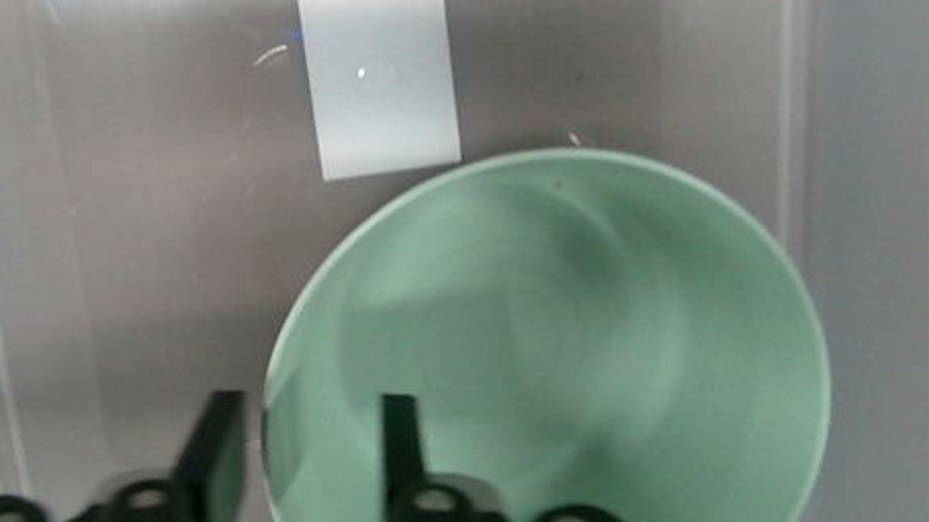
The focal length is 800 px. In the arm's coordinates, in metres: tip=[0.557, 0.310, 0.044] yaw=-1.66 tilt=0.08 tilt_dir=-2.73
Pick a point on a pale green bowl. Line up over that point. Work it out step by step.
Pale green bowl: pixel (580, 367)
Going straight down, the gripper lands at: (313, 416)
Gap right in the picture ≈ 0.071 m
Gap up in the picture ≈ -0.001 m
Picture right, in the arm's axes = (cos(yaw), sin(yaw)) = (cos(-1.66), sin(-1.66)) = (-0.089, -0.996)
Picture up, in the arm's axes = (-sin(yaw), cos(yaw)) = (0.996, -0.089)
Move = gap right × picture right + gap up × picture up = 0.071 × (-0.089, -0.996) + (-0.001) × (0.996, -0.089) = (-0.007, -0.071) m
Target = tip + move = (0.557, 0.310) + (-0.007, -0.071) = (0.550, 0.239) m
Length of the move = √((-0.007)² + (-0.071)²) = 0.071 m
Lined up already (within 0.02 m)? 0.071 ≥ 0.02, so no
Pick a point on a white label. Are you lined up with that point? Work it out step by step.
White label: pixel (385, 74)
Going straight down, the gripper lands at: (313, 416)
Gap right in the picture ≈ 0.020 m
Gap up in the picture ≈ 0.079 m
Picture right, in the arm's axes = (cos(yaw), sin(yaw)) = (cos(-1.66), sin(-1.66)) = (-0.089, -0.996)
Picture up, in the arm's axes = (-sin(yaw), cos(yaw)) = (0.996, -0.089)
Move = gap right × picture right + gap up × picture up = 0.020 × (-0.089, -0.996) + 0.079 × (0.996, -0.089) = (0.077, -0.027) m
Target = tip + move = (0.557, 0.310) + (0.077, -0.027) = (0.634, 0.283) m
Length of the move = √(0.077² + (-0.027)²) = 0.082 m
Lined up (within 0.02 m)? 0.082 ≥ 0.02, so no
